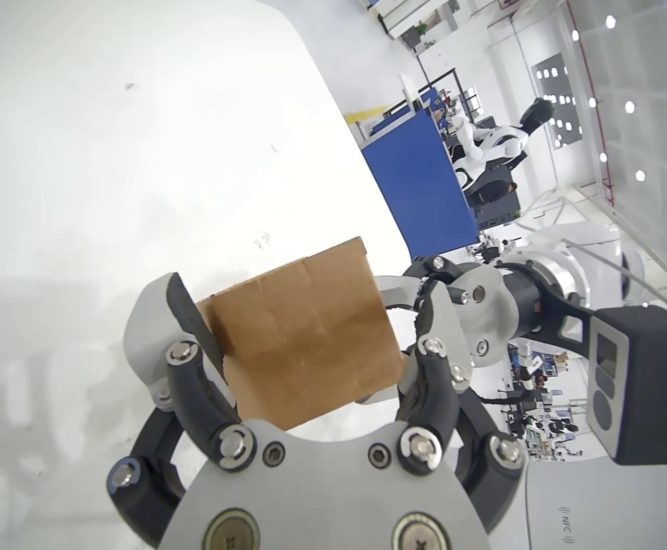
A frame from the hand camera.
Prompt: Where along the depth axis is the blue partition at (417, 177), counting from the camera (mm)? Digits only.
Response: 1035

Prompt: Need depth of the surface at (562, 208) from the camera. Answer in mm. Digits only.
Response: 5143

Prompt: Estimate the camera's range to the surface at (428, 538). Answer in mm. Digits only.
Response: 46

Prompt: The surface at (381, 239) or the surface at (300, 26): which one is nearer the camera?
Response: surface at (381, 239)

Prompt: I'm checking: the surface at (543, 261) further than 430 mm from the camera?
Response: No.

